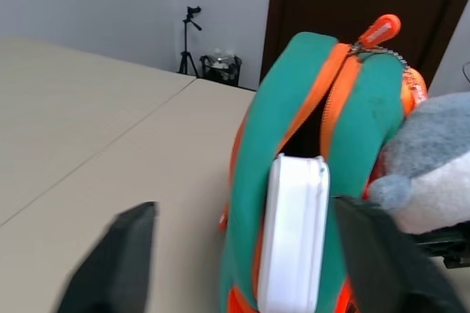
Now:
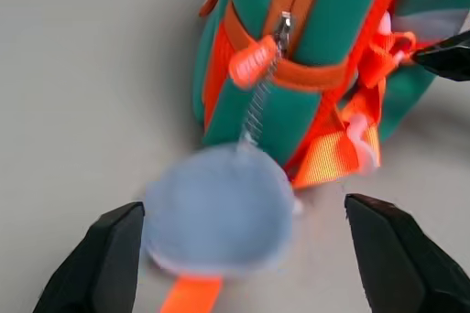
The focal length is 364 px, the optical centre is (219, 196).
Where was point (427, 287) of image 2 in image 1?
on the gripper
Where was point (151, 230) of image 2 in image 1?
out of view
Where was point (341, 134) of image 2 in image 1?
out of view
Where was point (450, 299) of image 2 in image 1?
on the gripper
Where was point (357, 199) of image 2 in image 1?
on the gripper
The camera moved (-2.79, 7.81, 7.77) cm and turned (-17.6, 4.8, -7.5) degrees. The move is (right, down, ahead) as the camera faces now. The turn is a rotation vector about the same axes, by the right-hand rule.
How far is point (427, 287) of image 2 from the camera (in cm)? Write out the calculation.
In image 1: it moves with the camera, so can't triangulate
Estimated depth ~ 7.7 cm
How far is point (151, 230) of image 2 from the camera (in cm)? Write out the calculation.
In image 1: out of view, so can't triangulate
Estimated depth ~ 21.7 cm
